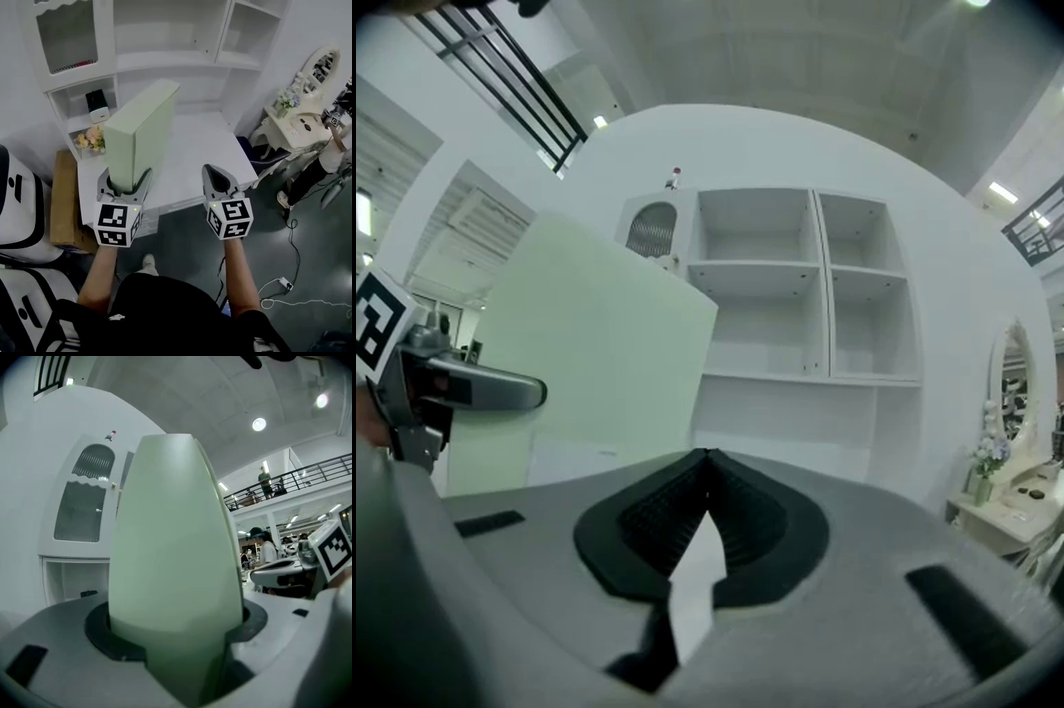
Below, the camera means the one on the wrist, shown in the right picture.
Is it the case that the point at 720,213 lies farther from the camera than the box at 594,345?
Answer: Yes.
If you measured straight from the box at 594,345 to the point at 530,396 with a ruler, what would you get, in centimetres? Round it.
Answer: Around 7 cm.
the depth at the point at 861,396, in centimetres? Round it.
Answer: Around 69 cm.
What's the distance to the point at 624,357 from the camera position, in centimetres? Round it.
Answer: Around 19 cm.
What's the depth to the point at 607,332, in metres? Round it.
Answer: Around 0.18 m.
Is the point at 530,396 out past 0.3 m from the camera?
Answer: No.
